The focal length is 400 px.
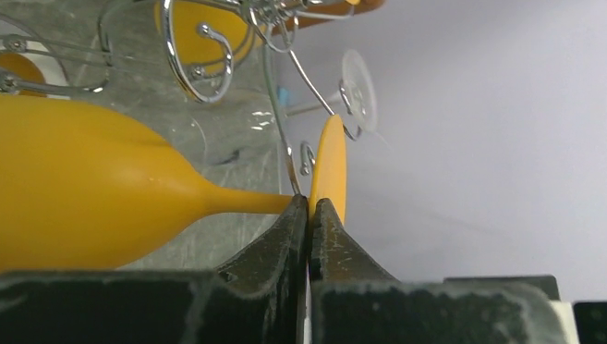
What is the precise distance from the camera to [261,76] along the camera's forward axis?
2.664 feet

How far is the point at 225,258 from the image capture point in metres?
0.674

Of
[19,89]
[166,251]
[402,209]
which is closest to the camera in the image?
[19,89]

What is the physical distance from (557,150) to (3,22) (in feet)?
2.542

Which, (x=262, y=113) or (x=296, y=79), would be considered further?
(x=296, y=79)

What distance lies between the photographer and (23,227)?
0.150 metres

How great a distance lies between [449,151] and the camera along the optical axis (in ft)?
2.419

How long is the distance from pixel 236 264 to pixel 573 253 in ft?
2.406

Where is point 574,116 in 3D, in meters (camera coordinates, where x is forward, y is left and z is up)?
(0.641, -0.461, 0.093)

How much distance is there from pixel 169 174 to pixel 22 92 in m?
0.324

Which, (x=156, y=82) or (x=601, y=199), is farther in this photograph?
(x=601, y=199)

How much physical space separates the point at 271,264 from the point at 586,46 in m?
0.769

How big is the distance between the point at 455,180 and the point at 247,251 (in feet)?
2.302

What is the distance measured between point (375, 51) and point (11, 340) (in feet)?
2.748

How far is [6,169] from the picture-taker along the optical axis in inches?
5.78

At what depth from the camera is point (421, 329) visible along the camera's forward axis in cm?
3.2

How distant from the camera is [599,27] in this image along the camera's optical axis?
0.626 m

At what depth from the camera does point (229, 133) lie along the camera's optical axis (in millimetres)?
709

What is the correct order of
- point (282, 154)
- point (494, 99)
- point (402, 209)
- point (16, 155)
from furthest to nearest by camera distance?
point (282, 154)
point (402, 209)
point (494, 99)
point (16, 155)

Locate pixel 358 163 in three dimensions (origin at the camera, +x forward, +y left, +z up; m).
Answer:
(0.822, -0.116, 0.018)

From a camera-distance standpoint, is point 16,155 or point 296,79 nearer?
point 16,155

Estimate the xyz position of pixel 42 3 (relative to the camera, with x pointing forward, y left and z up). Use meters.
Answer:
(0.439, 0.281, 0.182)

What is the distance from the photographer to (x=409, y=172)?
77.2cm
